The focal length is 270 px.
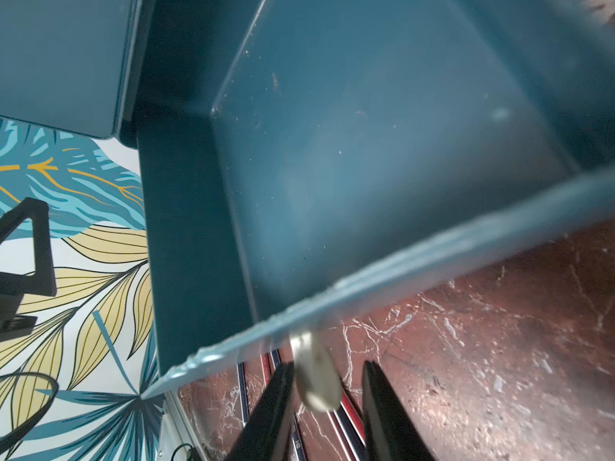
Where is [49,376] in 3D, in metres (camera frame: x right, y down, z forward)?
(-0.455, 0.241, 0.511)

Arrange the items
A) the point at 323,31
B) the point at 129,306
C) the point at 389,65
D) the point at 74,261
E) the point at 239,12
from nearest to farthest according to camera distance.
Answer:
1. the point at 389,65
2. the point at 323,31
3. the point at 239,12
4. the point at 74,261
5. the point at 129,306

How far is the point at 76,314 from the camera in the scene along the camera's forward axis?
20.82 inches

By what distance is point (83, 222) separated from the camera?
52.7 cm

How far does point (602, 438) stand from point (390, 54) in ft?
0.549

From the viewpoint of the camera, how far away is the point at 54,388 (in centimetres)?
51.1

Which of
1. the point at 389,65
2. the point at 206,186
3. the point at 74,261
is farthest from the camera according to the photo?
the point at 74,261

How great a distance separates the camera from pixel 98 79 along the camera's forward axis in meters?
0.151

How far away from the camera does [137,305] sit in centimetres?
58.6

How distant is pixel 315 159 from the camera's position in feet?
0.475

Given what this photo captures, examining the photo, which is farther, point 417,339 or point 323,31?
point 417,339

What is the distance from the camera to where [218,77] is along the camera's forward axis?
0.667ft

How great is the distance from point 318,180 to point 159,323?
0.115 metres

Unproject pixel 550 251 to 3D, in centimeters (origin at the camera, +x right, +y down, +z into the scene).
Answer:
(11.3, 0.9, 11.6)

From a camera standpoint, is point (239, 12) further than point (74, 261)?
No

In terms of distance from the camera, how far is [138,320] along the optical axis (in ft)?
1.931

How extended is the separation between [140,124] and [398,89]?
180mm

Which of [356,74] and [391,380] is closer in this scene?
[356,74]

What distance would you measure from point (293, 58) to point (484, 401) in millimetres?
203

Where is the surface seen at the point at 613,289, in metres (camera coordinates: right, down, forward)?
(0.125, 0.023, 0.100)

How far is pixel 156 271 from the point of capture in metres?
0.163

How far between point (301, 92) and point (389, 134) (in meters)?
0.066

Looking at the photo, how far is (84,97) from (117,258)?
491 millimetres
